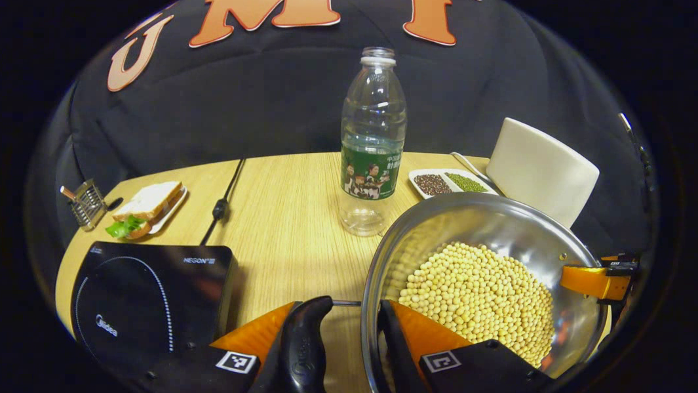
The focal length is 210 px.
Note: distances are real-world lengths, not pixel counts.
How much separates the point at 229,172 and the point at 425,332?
1.430ft

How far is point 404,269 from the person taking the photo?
16.9cm

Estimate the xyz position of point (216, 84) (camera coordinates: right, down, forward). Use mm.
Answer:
(-289, -297, 331)

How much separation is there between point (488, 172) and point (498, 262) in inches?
10.53

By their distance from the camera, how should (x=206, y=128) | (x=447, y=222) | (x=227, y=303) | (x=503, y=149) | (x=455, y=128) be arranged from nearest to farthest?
(x=227, y=303), (x=447, y=222), (x=503, y=149), (x=206, y=128), (x=455, y=128)

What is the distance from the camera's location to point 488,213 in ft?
0.633

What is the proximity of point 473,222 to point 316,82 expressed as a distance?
1.353 feet

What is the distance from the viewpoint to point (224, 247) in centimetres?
15.4

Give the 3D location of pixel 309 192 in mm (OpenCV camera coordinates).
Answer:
(-62, -7, 318)

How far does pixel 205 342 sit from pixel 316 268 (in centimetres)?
14.0

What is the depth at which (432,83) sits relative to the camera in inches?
15.45

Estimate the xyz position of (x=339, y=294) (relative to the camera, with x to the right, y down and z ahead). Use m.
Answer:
(-0.008, 0.103, 0.174)

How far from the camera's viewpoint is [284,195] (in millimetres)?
310

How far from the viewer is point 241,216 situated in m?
0.262

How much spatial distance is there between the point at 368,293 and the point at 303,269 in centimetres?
11.0

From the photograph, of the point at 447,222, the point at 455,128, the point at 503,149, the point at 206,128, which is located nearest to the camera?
the point at 447,222

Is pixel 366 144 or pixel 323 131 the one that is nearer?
pixel 366 144

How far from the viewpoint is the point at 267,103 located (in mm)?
394

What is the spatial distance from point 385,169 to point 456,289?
146 mm

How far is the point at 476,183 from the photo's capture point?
34.6 centimetres

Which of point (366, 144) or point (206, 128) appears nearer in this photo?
point (366, 144)

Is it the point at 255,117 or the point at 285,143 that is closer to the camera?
the point at 255,117

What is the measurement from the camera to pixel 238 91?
0.358m
